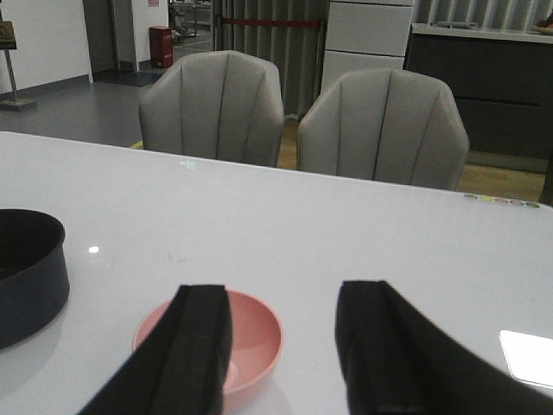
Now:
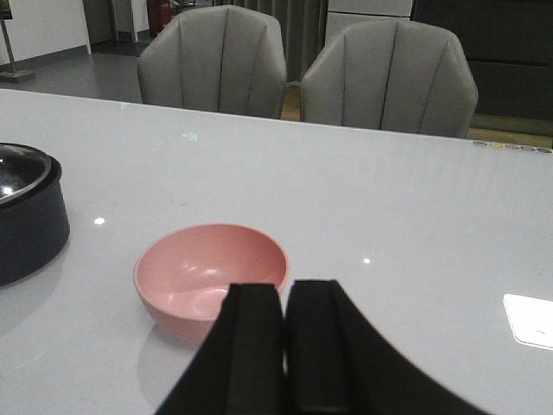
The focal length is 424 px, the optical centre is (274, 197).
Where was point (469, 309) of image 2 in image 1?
hidden
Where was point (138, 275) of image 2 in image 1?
hidden
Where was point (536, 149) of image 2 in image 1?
[524, 203]
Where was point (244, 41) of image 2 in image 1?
[243, 85]
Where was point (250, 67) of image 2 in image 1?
[248, 110]
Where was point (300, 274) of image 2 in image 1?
[293, 339]
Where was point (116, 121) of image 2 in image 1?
[117, 168]
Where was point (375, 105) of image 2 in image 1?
[369, 149]
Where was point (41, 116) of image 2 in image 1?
[44, 161]
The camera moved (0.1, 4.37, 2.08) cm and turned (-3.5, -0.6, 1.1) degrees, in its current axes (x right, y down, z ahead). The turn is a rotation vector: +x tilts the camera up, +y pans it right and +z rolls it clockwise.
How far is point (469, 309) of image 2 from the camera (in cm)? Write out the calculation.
Same point in image 1: hidden, so can't triangulate
Depth: about 42.1 cm
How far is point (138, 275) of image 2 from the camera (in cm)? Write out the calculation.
Same point in image 1: hidden, so can't triangulate
Depth: about 36.6 cm
